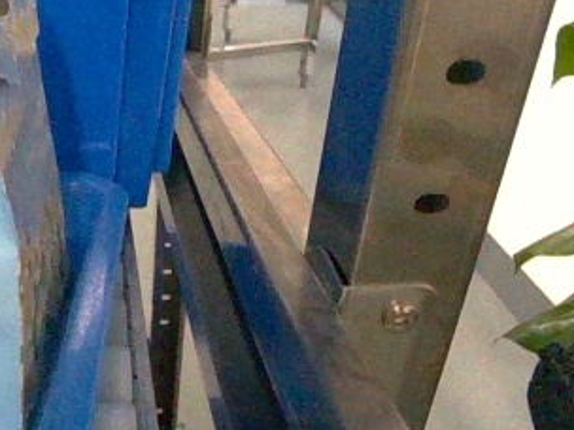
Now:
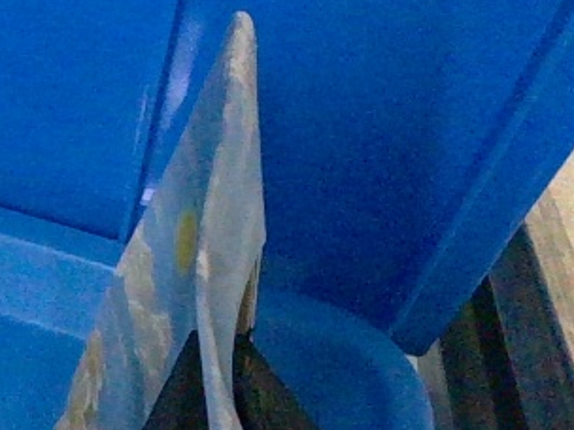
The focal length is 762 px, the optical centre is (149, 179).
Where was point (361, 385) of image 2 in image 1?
[88, 202]
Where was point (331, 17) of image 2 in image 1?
out of view
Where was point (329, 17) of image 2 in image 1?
out of view
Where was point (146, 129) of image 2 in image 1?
out of view
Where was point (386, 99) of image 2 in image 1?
[56, 21]
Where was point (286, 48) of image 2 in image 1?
out of view
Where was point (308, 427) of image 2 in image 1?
on the gripper
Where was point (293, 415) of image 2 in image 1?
on the gripper
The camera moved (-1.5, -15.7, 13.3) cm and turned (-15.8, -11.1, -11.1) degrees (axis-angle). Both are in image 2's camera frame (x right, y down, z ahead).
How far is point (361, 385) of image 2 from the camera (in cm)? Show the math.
Same point in image 1: (88, 202)
Lens distortion: small
Corrected for the turn = (88, 202) rotated by (15.8, 11.1, 11.1) degrees = (254, -10)
Shift in y = -10 - 385 = -395 px
Pixels from centre = -10 - 179 = -189 px
Depth = (focal length × move down - pixels from centre × move ahead) / shift = (762 × (-15.7) - (-189) × 13.3) / (-395) = (-11963.4 - (-2513.7)) / (-395) = -9449.7 / (-395) = 23.9 cm
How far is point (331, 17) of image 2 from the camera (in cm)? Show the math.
Same point in image 1: out of view, so can't triangulate
Depth ≈ 19.9 cm
